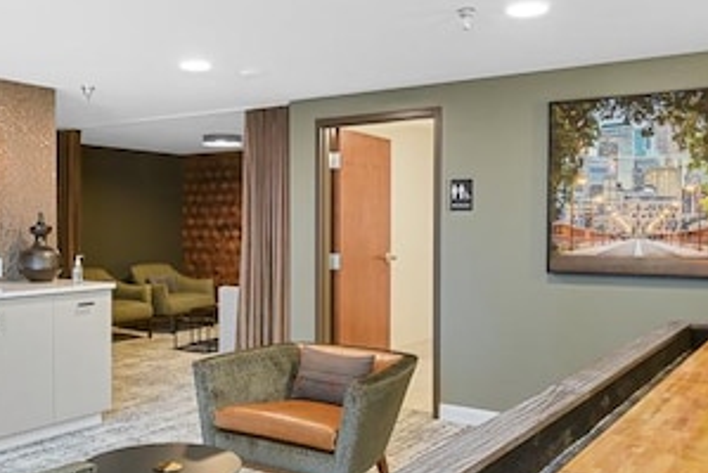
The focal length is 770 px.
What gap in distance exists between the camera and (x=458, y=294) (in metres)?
5.18

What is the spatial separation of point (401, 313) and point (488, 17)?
14.3ft

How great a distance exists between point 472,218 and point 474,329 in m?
0.72

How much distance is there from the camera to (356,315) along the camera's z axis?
6.44 m

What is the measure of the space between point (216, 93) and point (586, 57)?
2.58 m

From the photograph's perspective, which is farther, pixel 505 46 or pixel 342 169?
pixel 342 169

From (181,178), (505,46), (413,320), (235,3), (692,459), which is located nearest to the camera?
(692,459)

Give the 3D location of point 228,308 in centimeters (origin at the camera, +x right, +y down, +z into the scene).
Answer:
(-117, 66, 714)

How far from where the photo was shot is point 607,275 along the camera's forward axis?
460 cm

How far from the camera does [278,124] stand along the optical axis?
6.18 metres

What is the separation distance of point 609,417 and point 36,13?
288 cm

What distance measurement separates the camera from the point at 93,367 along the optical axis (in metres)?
4.82

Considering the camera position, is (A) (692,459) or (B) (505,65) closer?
(A) (692,459)

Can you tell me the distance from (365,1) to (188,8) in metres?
0.78

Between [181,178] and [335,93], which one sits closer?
[335,93]

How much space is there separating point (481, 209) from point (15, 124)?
3131 millimetres

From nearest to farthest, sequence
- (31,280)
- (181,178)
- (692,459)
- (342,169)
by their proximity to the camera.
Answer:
(692,459) → (31,280) → (342,169) → (181,178)

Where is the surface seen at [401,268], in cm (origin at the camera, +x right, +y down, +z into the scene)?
(44, 30, 758)

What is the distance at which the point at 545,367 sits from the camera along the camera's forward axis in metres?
4.82

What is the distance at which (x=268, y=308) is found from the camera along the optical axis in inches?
249

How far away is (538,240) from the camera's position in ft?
15.9

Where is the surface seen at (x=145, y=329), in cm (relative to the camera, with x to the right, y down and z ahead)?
(-245, 108, 894)

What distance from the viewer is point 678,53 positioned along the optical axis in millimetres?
4321
